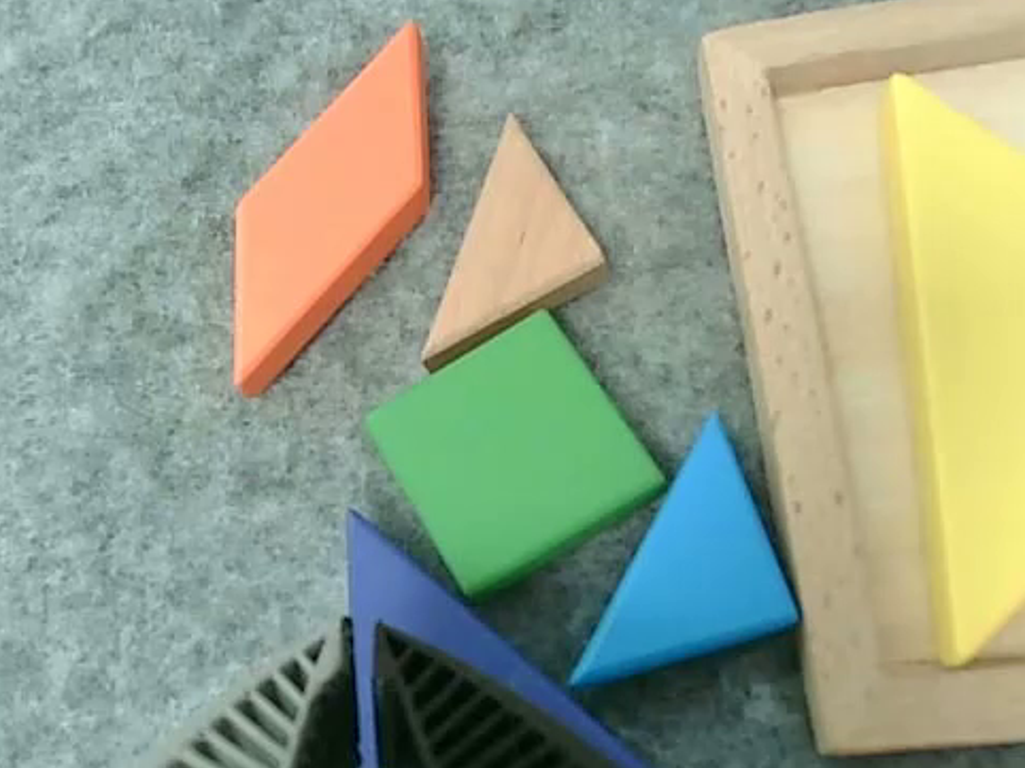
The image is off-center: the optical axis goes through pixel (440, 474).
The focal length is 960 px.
<question>Tell me the x, y and z of the green square as seen from the camera, in cm, with x right, y down, z forward.</question>
<answer>1.2, -0.2, 14.9</answer>
